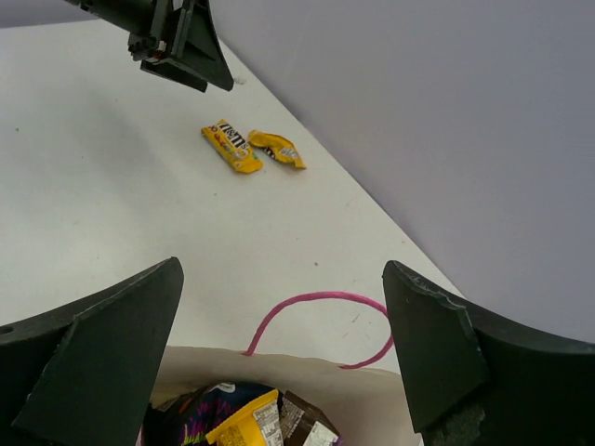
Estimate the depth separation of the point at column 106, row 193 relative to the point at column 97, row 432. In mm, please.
481 mm
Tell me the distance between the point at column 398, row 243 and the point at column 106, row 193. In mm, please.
531 mm
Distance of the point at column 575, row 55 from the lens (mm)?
453 mm
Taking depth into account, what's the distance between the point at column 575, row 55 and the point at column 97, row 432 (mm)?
602 mm
